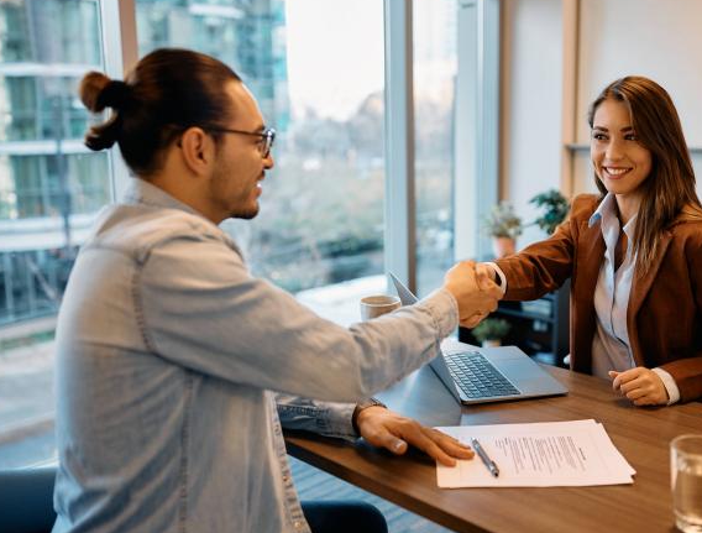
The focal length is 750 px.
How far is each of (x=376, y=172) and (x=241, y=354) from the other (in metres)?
2.62

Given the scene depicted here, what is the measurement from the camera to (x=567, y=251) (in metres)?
1.95

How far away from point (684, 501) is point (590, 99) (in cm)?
296

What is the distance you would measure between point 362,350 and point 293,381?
4.9 inches

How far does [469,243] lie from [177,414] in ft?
10.4

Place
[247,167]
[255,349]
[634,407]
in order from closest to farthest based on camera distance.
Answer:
[255,349]
[247,167]
[634,407]

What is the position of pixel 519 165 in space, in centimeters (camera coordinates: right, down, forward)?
(88, -53, 388)

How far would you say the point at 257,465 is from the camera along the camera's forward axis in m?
1.11

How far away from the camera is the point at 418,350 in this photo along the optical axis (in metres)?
1.20

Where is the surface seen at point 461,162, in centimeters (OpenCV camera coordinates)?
(59, -55, 395)

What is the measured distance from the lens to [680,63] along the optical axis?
10.8 feet

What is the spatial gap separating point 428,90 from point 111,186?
1.70 meters

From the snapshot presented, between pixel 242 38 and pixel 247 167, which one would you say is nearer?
pixel 247 167

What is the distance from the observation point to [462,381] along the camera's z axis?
1567 mm

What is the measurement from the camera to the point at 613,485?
113 cm

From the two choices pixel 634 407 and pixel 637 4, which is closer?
pixel 634 407

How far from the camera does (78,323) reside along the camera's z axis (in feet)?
3.34

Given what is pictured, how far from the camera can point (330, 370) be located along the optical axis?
1067mm

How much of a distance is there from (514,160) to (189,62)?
3000 millimetres

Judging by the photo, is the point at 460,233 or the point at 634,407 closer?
the point at 634,407

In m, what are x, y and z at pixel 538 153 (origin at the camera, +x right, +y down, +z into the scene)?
(0.95, -0.57, 3.79)

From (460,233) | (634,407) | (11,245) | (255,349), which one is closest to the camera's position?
(255,349)

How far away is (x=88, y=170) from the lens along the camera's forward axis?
2637 millimetres
